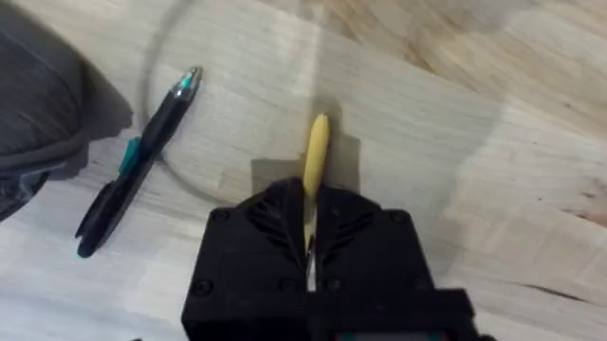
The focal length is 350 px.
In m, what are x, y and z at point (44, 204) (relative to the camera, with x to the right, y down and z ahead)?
(-0.161, 0.024, 0.211)

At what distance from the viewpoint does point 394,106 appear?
0.185 m

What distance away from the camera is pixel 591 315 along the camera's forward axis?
0.255 metres

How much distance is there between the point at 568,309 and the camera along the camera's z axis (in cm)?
25.2

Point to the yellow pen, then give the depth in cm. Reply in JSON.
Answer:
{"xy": [316, 152], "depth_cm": 18.9}

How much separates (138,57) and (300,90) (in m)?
0.082

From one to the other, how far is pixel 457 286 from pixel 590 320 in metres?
0.111

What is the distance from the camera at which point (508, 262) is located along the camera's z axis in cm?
23.3

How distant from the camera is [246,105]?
0.184 meters

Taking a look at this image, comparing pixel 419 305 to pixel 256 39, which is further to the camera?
pixel 256 39

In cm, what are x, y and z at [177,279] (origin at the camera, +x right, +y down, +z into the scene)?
(-8.9, 7.9, 23.9)

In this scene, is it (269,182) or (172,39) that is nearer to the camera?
(172,39)

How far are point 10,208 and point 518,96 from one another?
0.852 feet

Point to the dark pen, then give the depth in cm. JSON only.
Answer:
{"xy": [142, 156], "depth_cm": 18.8}

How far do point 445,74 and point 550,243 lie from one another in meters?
0.140

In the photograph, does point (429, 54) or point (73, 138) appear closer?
point (73, 138)

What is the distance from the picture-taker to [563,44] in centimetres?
17.1

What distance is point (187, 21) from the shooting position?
166 mm

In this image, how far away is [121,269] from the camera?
9.24 inches
